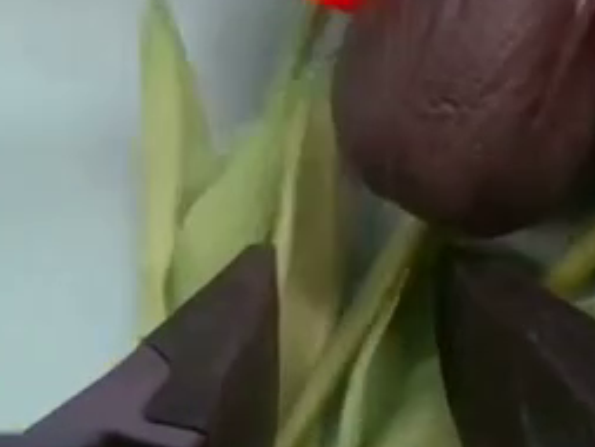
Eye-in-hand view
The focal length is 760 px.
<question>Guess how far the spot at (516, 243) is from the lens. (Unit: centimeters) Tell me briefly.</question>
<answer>The spot at (516, 243) has a depth from the camera of 10.5 cm.</answer>
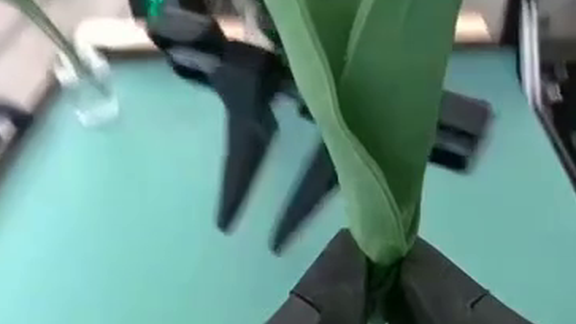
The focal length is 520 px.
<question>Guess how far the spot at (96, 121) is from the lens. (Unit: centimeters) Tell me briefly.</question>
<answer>The spot at (96, 121) has a depth from the camera of 77.3 cm.</answer>
